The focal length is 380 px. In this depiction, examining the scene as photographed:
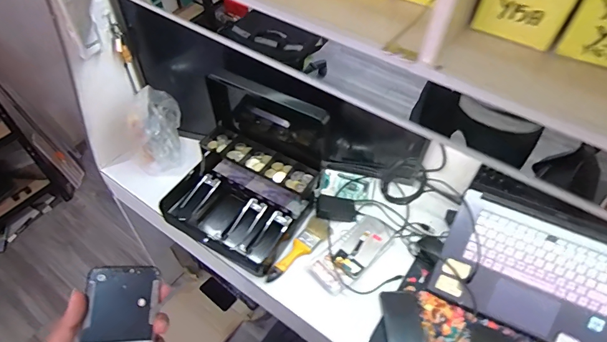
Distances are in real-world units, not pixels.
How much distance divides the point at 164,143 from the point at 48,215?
1.09 m

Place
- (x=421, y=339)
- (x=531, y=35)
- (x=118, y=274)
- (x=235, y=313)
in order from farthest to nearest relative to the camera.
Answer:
(x=235, y=313)
(x=421, y=339)
(x=531, y=35)
(x=118, y=274)

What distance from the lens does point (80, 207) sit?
173.0 cm

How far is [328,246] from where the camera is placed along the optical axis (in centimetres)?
87.0

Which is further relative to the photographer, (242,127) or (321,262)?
(242,127)

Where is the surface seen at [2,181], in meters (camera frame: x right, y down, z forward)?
(-1.159, 0.042, 1.469)

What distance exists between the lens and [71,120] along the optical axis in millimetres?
1775

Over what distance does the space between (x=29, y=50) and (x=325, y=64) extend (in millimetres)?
1492

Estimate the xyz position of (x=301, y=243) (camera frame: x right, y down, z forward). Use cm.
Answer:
(-0.5, 16.5, 87.6)

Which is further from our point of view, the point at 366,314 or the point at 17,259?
the point at 17,259

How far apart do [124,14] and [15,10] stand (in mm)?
841

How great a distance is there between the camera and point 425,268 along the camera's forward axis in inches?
33.72

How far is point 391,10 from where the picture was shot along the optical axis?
0.57 metres

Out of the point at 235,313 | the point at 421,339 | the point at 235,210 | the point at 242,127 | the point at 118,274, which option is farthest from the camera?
the point at 235,313

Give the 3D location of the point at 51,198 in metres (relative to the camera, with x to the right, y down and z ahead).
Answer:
(-1.096, 0.121, 1.661)

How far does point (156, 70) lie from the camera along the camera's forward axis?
989 mm

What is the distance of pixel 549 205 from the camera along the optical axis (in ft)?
2.46

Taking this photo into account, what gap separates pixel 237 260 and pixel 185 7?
157.5cm

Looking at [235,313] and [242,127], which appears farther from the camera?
[235,313]

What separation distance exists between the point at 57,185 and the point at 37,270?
1.176 ft

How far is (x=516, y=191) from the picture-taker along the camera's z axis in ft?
2.51

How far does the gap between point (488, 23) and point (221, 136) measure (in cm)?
64.9

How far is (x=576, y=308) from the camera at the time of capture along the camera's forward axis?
29.22 inches
